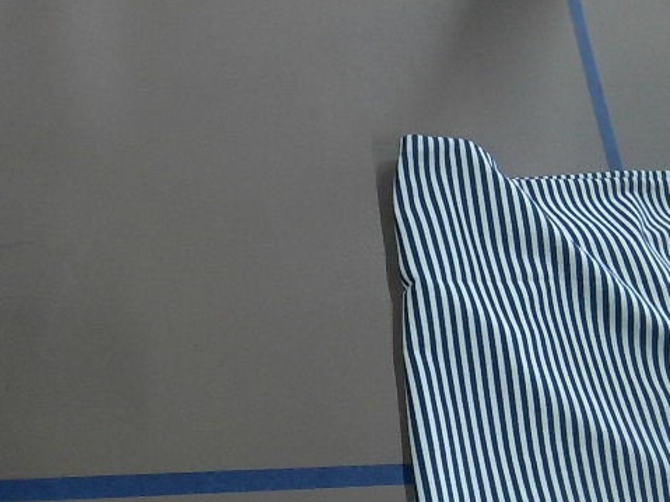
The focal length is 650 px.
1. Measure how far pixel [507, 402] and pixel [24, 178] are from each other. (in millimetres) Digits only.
267
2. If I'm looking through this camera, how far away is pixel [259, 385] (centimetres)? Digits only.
30.9
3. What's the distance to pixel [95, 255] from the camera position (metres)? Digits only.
0.311
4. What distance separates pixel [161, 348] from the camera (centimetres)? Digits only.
30.4
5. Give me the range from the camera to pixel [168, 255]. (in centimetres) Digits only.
32.0
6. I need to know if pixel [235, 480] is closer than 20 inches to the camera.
yes
